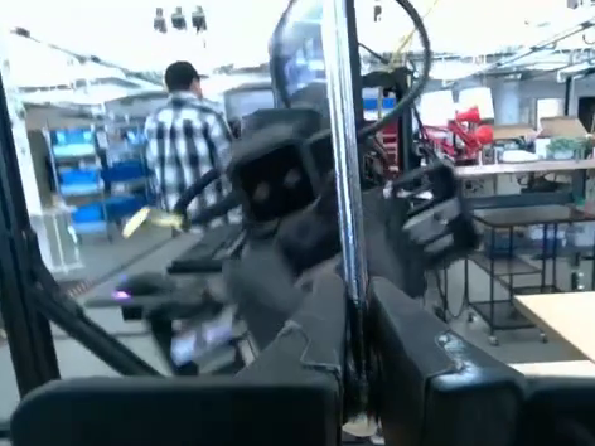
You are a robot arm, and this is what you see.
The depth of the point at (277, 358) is 6.3 centimeters.
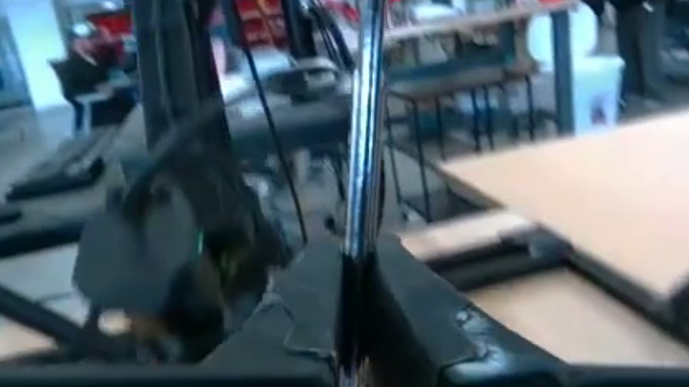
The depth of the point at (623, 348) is 50.0 centimeters.
